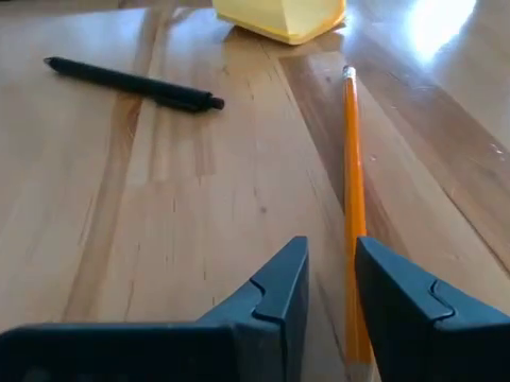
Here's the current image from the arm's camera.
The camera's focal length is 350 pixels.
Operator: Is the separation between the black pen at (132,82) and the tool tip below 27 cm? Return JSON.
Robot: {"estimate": true}
